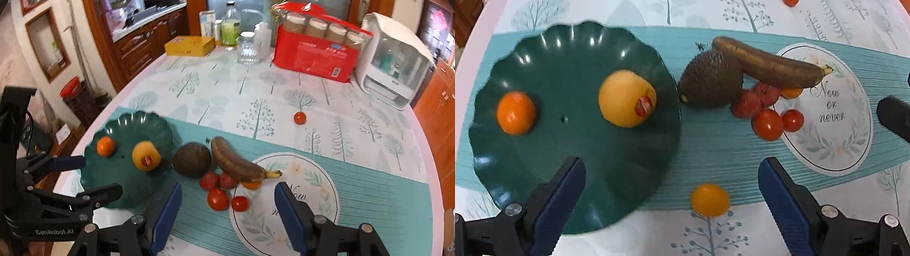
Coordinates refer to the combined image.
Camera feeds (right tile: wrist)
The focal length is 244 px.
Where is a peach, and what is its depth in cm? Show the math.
Location: (627, 97)
Edge pixels: (602, 83), (649, 116)
Size in pixels = √((649 − 602)² + (116 − 83)²) = 57 px
Actual size ≈ 5.4 cm
Depth = focal length × actual size / size in pixels = 244 × 5.4 / 57 = 23.1 cm
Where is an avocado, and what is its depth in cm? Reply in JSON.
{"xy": [709, 79], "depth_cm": 23.1}
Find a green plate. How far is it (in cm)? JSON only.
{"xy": [520, 174], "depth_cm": 20.9}
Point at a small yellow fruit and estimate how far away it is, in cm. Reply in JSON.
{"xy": [709, 200], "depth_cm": 20.5}
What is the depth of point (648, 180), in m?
0.21
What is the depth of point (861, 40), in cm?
36.7
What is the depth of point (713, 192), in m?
0.21
